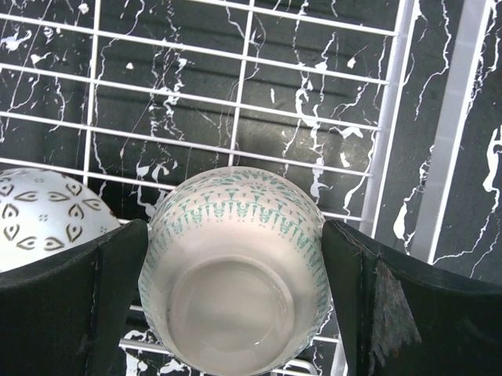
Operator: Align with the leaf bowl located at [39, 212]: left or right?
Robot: Left.
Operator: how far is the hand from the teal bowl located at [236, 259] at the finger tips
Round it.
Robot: Around 2 cm.
